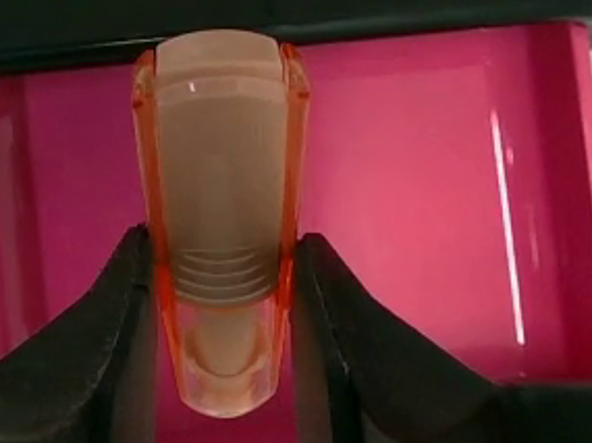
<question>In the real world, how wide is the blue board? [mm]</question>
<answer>No blue board in view</answer>
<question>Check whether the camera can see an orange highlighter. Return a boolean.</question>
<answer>True</answer>
